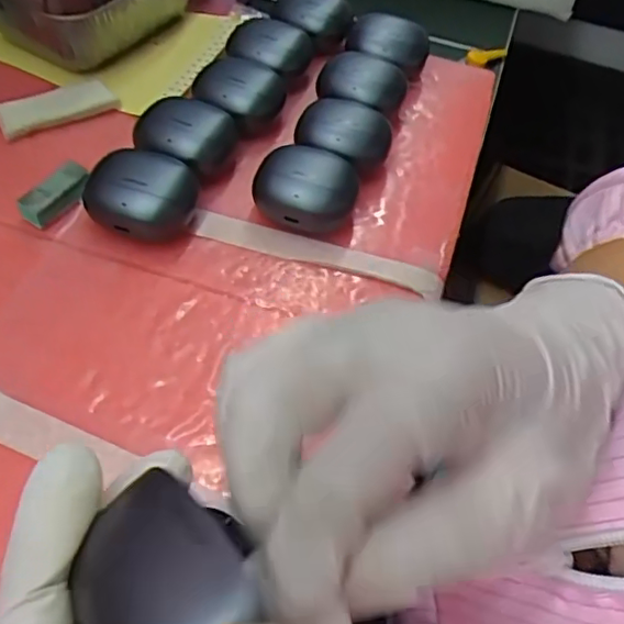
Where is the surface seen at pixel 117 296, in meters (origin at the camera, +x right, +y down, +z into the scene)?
(-0.099, -0.008, 0.322)

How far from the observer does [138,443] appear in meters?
0.272

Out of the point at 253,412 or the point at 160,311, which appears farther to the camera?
the point at 160,311

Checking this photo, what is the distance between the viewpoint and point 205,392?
11.44 inches

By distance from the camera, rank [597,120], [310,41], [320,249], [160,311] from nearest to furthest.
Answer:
[160,311] → [320,249] → [310,41] → [597,120]

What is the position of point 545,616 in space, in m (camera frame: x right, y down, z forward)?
(0.067, 0.088, 0.183)

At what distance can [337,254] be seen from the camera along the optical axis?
1.148 ft

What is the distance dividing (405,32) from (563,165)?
100.6cm

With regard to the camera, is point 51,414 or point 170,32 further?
point 170,32

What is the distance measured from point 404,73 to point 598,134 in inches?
41.35

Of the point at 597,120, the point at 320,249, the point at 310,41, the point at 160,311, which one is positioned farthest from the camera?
the point at 597,120

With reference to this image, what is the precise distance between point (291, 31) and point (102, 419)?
11.34 inches

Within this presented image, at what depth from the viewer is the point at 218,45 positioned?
0.436 metres

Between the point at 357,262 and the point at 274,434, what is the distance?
21.0 centimetres

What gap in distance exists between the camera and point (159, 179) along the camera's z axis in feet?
1.076

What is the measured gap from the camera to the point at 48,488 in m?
0.143

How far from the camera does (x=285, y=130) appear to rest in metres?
0.402

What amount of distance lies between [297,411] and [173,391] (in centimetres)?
15.4

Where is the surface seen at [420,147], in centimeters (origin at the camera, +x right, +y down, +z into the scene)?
(7.0, -10.6, 40.9)

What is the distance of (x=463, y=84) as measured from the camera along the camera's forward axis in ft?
1.523

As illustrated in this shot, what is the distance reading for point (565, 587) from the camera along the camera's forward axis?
0.180 m

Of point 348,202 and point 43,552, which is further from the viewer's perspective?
point 348,202

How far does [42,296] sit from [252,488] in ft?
0.704
